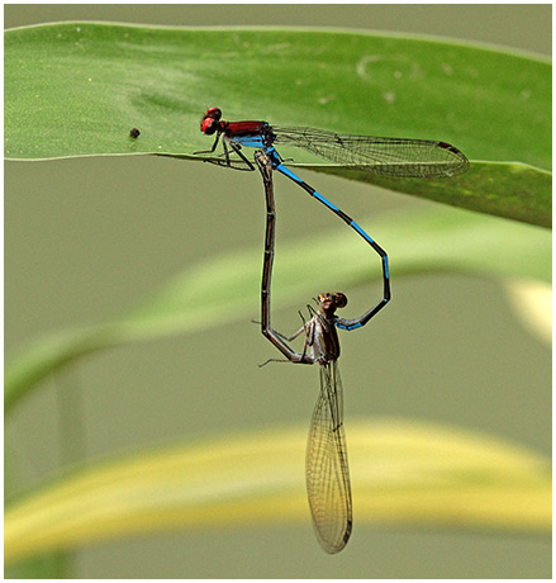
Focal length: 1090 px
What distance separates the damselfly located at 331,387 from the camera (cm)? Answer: 12.5
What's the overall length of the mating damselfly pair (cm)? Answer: 4.4
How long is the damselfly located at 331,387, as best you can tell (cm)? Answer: 4.5
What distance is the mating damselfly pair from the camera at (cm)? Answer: 11.4
